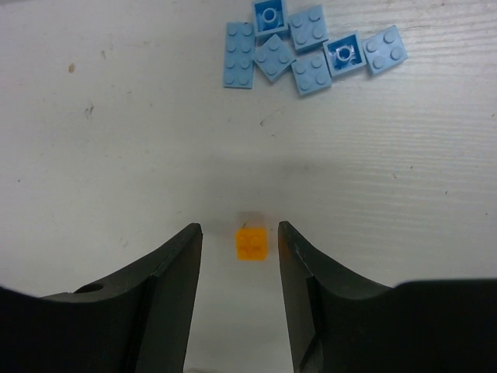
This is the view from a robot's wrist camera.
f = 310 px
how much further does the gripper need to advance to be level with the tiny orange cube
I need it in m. 0.008 meters.
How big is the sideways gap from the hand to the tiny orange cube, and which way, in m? Right by 0.006 meters.
